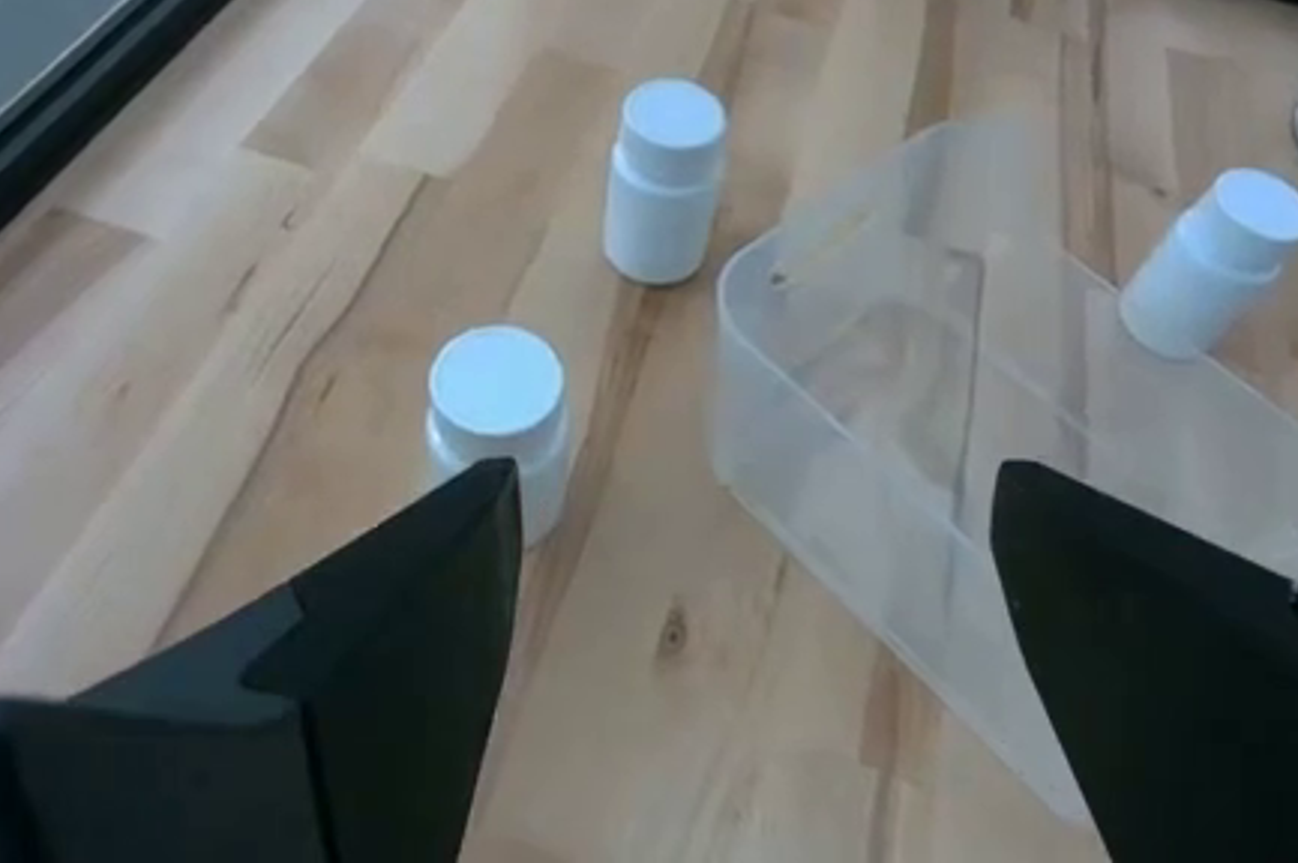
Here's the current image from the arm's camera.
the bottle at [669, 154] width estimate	4.0 centimetres.
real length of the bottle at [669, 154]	8.1 centimetres.
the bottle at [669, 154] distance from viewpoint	33.9 centimetres.
